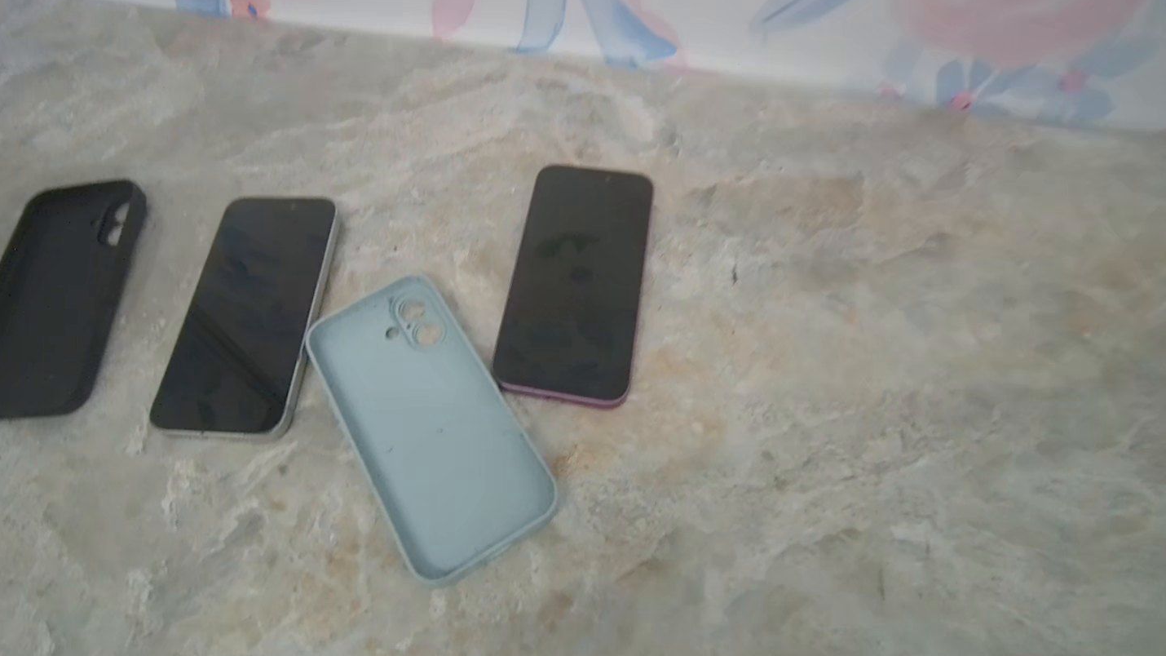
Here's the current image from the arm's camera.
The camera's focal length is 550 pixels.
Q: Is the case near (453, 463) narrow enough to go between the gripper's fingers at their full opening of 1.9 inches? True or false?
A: False.
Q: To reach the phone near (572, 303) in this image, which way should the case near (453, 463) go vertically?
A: Up.
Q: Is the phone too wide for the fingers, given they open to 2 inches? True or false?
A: True.
